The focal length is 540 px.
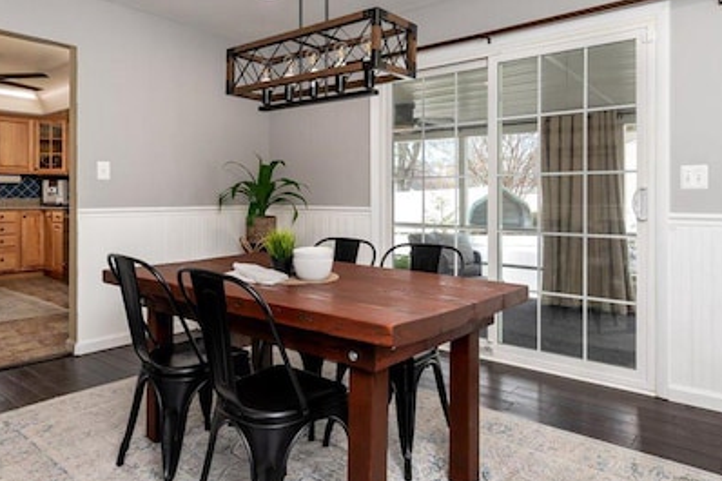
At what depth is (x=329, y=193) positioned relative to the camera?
472 centimetres

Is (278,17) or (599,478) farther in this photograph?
(278,17)

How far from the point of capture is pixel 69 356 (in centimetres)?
373

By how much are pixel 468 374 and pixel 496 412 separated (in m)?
0.93

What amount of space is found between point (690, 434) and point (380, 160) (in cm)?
262

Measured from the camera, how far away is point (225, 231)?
16.1 ft

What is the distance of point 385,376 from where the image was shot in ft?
5.63

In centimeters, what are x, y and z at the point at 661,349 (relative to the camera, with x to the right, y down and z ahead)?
(169, 60, 329)

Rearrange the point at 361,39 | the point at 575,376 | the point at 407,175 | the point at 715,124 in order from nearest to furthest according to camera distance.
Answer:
the point at 361,39
the point at 715,124
the point at 575,376
the point at 407,175

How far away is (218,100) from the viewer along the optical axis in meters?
4.70

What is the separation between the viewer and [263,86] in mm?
2389

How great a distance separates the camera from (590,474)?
2366 millimetres

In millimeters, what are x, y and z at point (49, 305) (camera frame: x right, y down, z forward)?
(-3201, 663, 5307)

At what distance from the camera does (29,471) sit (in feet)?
7.15

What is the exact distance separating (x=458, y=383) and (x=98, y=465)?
5.02 feet

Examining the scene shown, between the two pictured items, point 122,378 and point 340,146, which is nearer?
point 122,378

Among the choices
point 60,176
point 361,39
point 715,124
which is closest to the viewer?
point 361,39

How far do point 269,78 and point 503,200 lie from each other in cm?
201

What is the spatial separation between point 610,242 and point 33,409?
11.3 feet

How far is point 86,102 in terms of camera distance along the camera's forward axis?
3.69 m

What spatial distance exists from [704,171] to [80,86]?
4.01 meters

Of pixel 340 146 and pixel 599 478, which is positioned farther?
pixel 340 146

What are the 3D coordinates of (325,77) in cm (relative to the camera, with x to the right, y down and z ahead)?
(-15, -67, 215)
